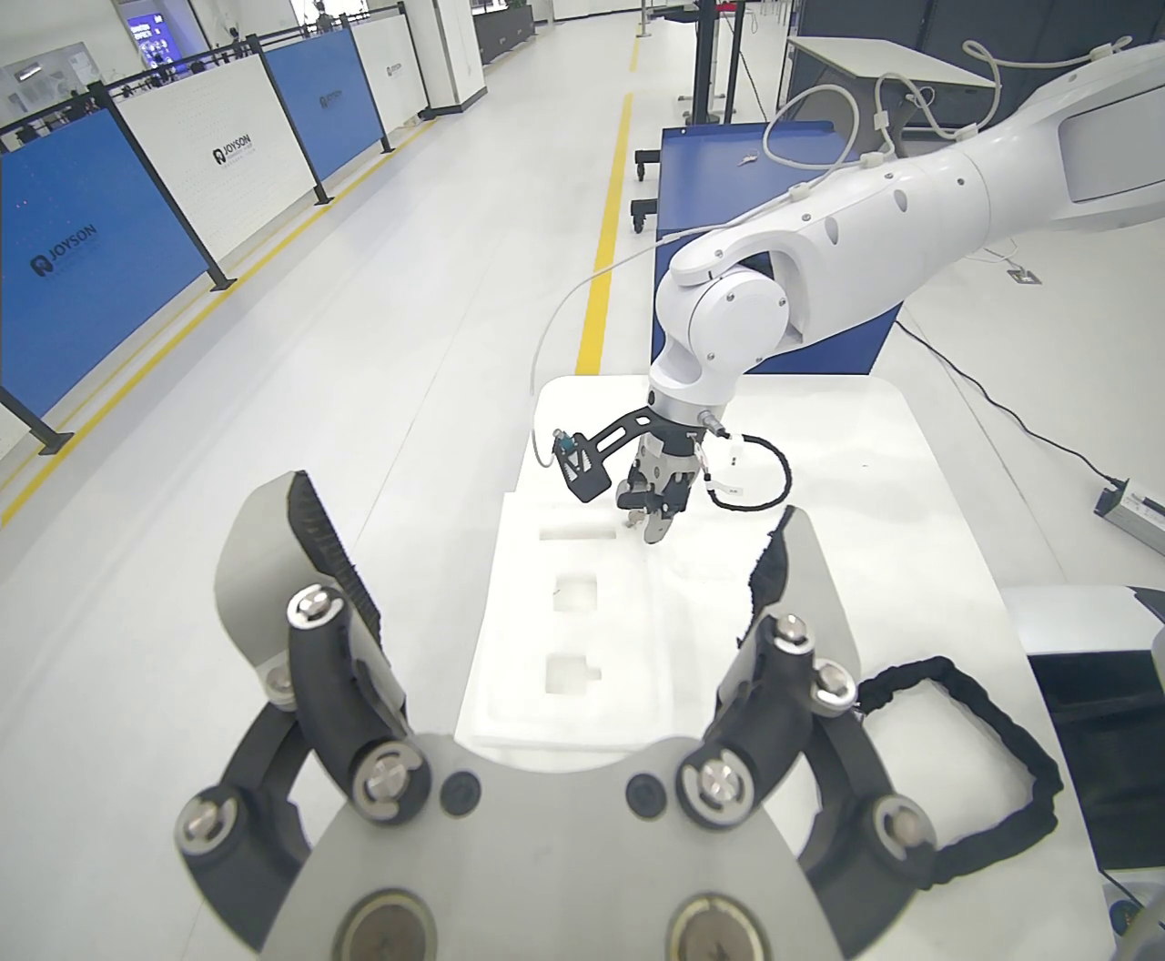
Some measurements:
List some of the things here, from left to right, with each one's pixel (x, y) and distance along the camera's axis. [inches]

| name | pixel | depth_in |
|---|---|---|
| white partition panel | [220, 139] | 104.2 |
| blue partition panel | [321, 82] | 134.9 |
| white partition panel | [385, 45] | 163.9 |
| grey table | [856, 65] | 68.7 |

